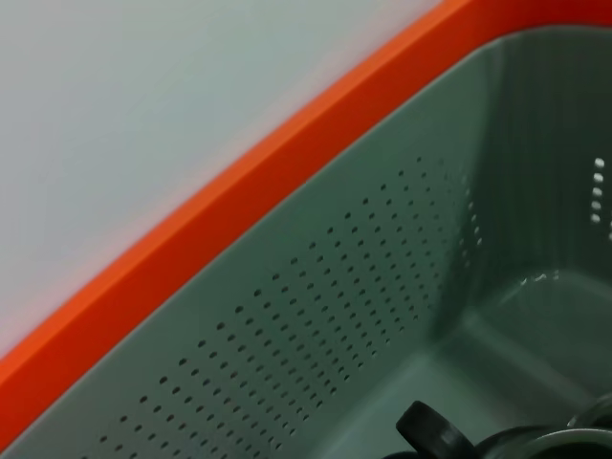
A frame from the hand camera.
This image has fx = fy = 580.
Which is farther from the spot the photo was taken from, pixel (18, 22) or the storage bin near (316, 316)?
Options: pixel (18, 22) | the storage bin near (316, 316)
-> the storage bin near (316, 316)
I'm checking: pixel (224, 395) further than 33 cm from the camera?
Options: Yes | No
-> No
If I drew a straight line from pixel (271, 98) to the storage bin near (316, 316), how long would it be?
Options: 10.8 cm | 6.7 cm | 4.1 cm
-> 10.8 cm
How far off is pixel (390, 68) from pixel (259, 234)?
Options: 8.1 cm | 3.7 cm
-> 8.1 cm
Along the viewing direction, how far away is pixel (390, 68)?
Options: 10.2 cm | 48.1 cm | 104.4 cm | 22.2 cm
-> 22.2 cm
